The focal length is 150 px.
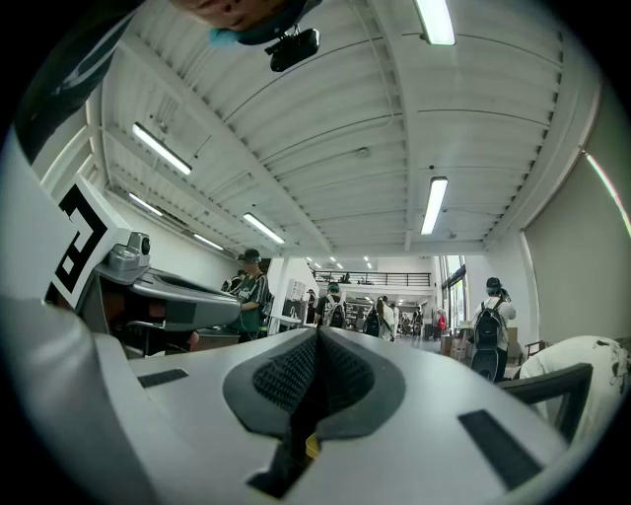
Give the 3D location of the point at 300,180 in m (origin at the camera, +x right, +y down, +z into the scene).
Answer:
(-0.282, -1.153, 2.210)

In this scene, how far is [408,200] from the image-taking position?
2014 millimetres

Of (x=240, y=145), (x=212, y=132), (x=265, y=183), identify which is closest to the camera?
(x=212, y=132)

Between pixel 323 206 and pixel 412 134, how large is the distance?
1809 millimetres

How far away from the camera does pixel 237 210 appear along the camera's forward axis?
3188mm

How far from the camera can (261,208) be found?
3015mm

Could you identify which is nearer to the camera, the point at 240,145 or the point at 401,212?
the point at 240,145

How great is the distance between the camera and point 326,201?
8.388ft

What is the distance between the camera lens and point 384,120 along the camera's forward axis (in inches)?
47.70

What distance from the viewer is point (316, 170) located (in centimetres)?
199.3

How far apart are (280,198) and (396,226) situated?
7.587 feet

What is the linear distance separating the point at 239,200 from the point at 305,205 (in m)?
1.454

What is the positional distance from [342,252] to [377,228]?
1.169 meters

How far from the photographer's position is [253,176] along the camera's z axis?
2075mm

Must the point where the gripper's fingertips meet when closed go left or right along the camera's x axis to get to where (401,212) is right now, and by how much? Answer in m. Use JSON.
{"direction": "right", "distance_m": 1.499}

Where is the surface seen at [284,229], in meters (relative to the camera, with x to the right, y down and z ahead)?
(-0.835, -0.582, 3.621)

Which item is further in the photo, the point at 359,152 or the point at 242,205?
the point at 242,205

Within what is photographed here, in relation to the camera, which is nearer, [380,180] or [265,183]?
[380,180]

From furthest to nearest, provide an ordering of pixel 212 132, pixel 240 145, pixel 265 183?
pixel 265 183
pixel 240 145
pixel 212 132

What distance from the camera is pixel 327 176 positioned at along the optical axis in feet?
6.773

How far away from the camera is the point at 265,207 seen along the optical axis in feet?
9.696

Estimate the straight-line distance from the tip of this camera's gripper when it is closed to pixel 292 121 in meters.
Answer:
2.066

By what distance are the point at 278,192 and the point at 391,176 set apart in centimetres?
183.6

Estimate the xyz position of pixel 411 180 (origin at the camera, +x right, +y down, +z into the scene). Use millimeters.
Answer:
(1258, -979, 1693)

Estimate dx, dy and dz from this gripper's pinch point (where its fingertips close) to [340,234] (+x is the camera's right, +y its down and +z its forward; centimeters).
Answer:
(53.3, -48.3, 330.9)

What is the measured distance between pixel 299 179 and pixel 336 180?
58.9cm
